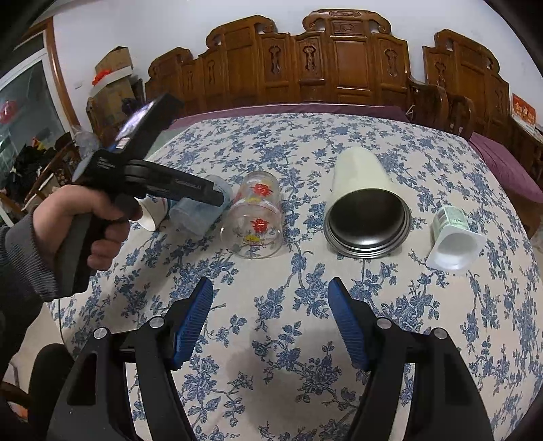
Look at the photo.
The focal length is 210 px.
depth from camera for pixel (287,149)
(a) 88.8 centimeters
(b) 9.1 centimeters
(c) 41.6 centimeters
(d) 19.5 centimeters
(c)
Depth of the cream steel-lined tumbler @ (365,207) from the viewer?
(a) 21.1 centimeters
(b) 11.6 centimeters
(a)
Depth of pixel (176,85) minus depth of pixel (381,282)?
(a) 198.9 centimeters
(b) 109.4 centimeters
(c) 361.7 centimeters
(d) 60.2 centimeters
(b)
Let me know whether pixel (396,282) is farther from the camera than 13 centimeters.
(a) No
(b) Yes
(b)
